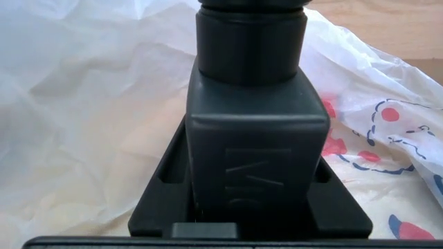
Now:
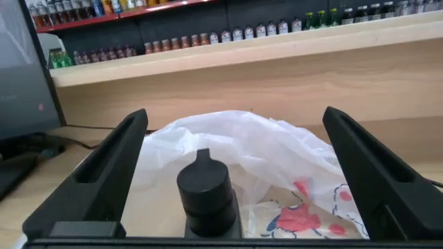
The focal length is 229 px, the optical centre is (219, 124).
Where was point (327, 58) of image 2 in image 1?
out of view
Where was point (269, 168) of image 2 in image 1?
hidden
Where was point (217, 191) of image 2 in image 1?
moved
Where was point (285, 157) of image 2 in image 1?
[312, 61]
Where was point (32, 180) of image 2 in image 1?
out of view
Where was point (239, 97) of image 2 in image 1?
hidden
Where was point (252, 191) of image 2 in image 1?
hidden
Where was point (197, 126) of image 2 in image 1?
out of view
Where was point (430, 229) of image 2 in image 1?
on the gripper
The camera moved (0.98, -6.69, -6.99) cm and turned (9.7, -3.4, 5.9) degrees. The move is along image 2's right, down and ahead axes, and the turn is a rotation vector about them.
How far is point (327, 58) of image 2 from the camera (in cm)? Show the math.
In image 1: out of view, so can't triangulate
Depth ≈ 39.3 cm
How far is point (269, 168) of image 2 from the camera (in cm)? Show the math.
In image 1: hidden, so can't triangulate
Depth ≈ 27.1 cm
